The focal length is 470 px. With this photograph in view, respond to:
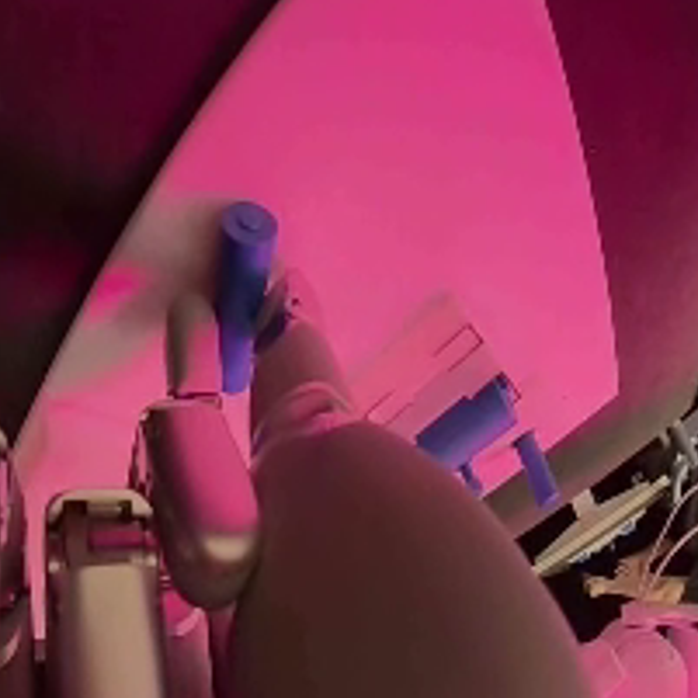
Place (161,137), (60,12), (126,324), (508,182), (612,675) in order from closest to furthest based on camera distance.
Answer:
(60,12)
(161,137)
(126,324)
(508,182)
(612,675)

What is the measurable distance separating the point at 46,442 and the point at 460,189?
6.14 inches

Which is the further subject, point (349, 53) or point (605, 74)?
point (605, 74)

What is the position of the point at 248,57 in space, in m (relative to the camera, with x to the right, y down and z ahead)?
(-0.021, -0.052, 0.096)

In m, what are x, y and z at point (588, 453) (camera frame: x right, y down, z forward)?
(0.280, 0.087, 0.500)

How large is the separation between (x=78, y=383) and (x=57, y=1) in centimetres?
9.2

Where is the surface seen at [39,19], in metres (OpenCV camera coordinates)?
(-0.058, -0.056, 0.073)

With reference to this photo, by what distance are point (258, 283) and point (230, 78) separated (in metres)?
0.043

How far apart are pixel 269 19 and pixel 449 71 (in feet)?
0.165

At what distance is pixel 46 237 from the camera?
101 mm

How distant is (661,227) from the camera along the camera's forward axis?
0.742 ft

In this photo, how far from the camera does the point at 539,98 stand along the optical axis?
137mm

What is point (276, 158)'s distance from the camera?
0.376 ft

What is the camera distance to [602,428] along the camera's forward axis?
0.455 meters

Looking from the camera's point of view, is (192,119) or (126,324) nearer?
(192,119)

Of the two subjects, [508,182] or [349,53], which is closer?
[349,53]

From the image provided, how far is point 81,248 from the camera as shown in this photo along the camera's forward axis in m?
0.108

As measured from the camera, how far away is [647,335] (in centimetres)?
32.6

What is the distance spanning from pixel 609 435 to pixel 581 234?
373 millimetres

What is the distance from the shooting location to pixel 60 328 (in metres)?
0.119

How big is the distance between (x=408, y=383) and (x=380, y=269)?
0.050m

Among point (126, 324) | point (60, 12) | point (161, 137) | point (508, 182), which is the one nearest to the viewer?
point (60, 12)

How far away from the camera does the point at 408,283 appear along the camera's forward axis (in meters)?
0.168
